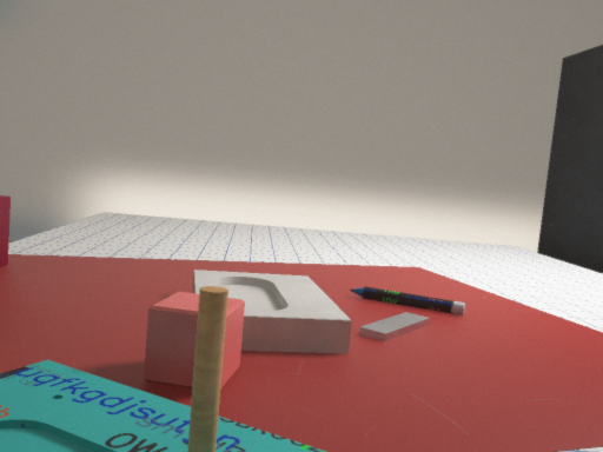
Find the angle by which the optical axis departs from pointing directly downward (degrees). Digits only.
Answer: 84
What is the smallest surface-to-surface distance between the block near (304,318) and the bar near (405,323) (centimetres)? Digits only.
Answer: 1.8
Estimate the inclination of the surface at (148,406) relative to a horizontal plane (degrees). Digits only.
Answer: 0
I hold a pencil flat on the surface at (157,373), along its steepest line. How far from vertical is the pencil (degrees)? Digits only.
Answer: 0
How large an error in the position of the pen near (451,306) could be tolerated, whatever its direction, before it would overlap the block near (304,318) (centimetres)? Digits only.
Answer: 5.0
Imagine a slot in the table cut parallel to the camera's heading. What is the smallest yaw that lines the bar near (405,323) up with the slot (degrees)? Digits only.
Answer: 36
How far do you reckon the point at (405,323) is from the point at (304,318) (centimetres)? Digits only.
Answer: 10.0
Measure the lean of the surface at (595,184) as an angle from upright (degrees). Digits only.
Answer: 0
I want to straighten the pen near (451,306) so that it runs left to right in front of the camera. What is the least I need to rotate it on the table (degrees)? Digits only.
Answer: 22
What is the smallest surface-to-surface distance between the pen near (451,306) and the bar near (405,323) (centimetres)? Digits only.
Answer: 4.1
